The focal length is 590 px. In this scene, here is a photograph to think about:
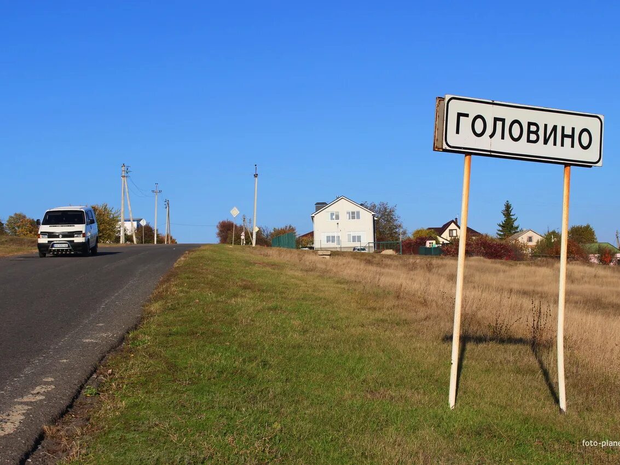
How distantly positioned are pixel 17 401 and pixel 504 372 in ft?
16.8

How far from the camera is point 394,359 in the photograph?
284 inches

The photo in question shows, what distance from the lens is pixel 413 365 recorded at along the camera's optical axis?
6.95m

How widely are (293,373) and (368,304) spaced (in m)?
6.08

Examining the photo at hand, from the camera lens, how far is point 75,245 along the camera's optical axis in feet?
83.3

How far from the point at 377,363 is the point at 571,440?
2.52m

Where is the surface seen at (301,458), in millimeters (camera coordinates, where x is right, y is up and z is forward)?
(-57, -1580, 4154)

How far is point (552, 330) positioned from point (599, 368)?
269 cm

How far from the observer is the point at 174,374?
241 inches

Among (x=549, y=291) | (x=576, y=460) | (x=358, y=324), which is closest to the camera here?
(x=576, y=460)

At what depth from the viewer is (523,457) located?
441cm

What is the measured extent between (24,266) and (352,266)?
612 inches

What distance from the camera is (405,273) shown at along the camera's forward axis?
90.9 ft

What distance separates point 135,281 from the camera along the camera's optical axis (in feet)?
49.0

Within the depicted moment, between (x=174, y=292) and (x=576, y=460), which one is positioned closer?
(x=576, y=460)

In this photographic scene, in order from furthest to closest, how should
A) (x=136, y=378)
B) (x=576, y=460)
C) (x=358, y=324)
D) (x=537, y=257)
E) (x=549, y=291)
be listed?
(x=537, y=257), (x=549, y=291), (x=358, y=324), (x=136, y=378), (x=576, y=460)

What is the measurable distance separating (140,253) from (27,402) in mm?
24056

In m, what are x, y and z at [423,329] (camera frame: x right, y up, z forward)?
(1.81, -1.55, 9.48)

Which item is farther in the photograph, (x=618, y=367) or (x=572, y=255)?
(x=572, y=255)

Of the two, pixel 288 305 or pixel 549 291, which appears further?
pixel 549 291

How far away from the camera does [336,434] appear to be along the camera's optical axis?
461 centimetres

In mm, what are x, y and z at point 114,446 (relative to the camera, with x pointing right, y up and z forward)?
(-1384, -1519, 4249)

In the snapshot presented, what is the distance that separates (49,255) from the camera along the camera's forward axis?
27.0 m
